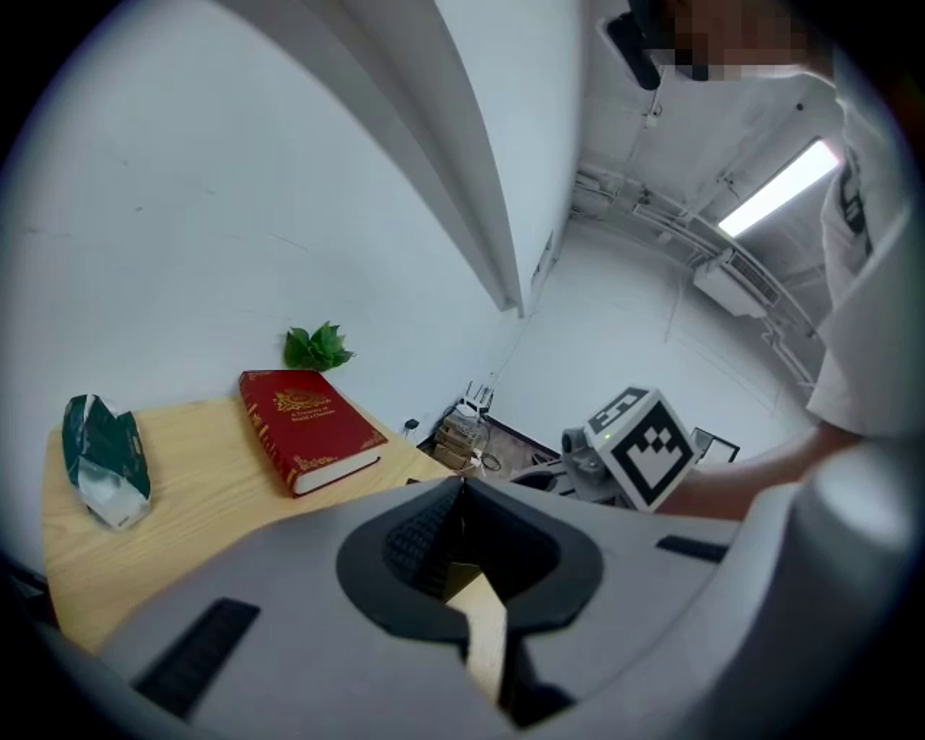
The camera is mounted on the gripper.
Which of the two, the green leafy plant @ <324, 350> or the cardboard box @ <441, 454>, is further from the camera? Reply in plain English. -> The cardboard box, it's more distant.
